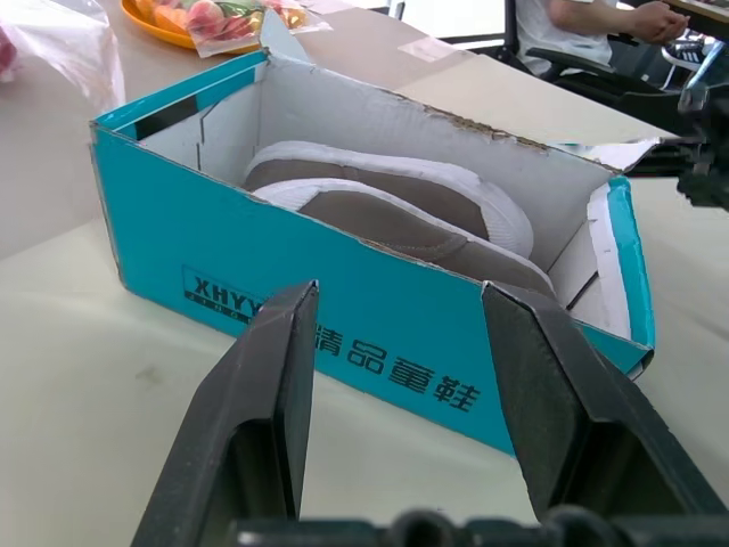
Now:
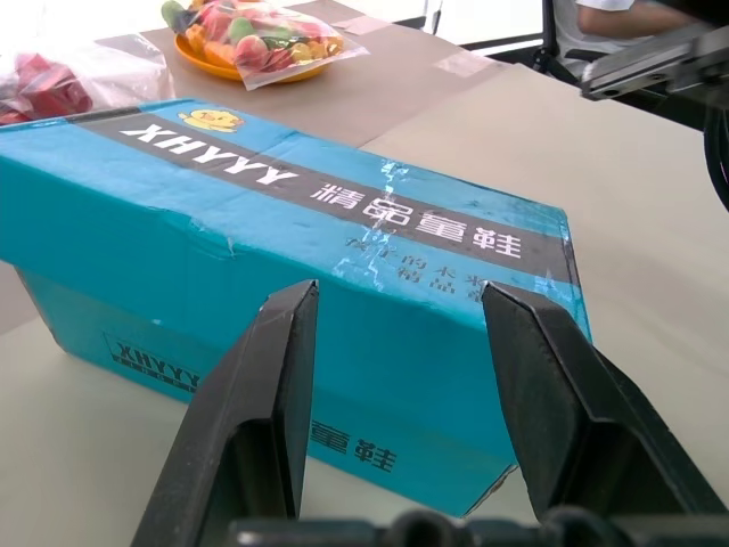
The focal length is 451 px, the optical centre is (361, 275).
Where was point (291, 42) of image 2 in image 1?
[249, 10]
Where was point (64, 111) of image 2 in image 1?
out of view
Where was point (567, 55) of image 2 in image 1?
[528, 52]
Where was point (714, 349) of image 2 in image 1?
[678, 329]
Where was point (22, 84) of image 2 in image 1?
out of view
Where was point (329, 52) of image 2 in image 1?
[291, 24]
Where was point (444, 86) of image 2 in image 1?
[409, 68]
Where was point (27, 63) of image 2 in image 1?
out of view
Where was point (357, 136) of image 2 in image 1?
hidden
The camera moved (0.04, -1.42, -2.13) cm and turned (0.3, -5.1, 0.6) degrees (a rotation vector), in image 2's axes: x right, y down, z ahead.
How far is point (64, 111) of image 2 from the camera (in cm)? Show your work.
Match in image 1: out of view, so can't triangulate
Depth ≈ 34.9 cm
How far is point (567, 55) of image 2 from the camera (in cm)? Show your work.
Match in image 1: (528, 52)
Lens distortion: small
Without the rotation = (528, 52) rotated by (-0.3, 5.1, -0.6) degrees = (572, 45)
Parallax in y = 45 - 55 = -10 px
Pixels from centre = 45 - 275 = -230 px
Depth = (focal length · move down - pixels from centre · move ahead) / parallax = (451 · (-1.42) - (-230) · (-2.13)) / (-10) = (-640.42 - 489.9) / (-10) = -1130.32 / (-10) = 113.0 cm
